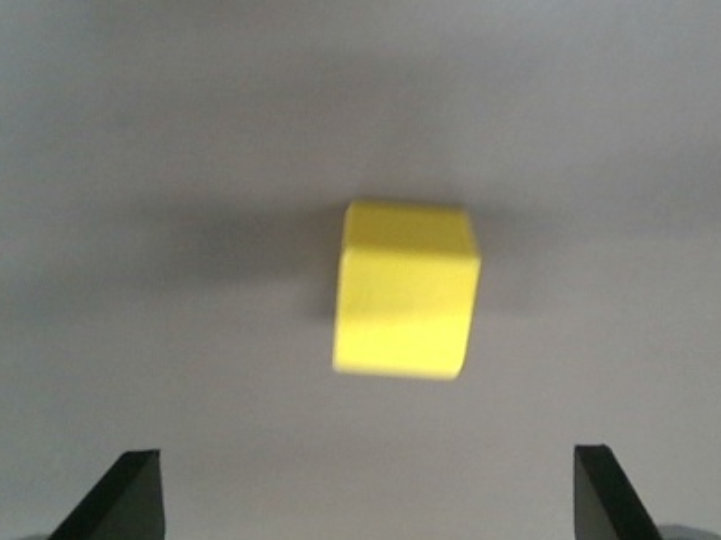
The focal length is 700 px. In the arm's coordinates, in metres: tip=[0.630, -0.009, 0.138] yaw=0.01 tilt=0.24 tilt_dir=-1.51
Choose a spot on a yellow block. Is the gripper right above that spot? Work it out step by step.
Yellow block: pixel (407, 273)
Where the gripper would land: (378, 280)
Error right in the picture ≈ 0.011 m
Error up in the picture ≈ 0.003 m
Picture right, in the arm's axes = (cos(yaw), sin(yaw)) = (cos(0.01), sin(0.01)) = (1.000, 0.010)
Picture up, in the arm's axes = (-sin(yaw), cos(yaw)) = (-0.010, 1.000)
Move = error right × picture right + error up × picture up = 0.011 × (1.000, 0.010) + 0.003 × (-0.010, 1.000) = (0.011, 0.003) m
New position = tip + move = (0.630, -0.009) + (0.011, 0.003) = (0.641, -0.006) m
Distance to move = √(0.011² + 0.003²) = 0.011 m
Lined up (within 0.02 m)? 0.011 < 0.02, so yes
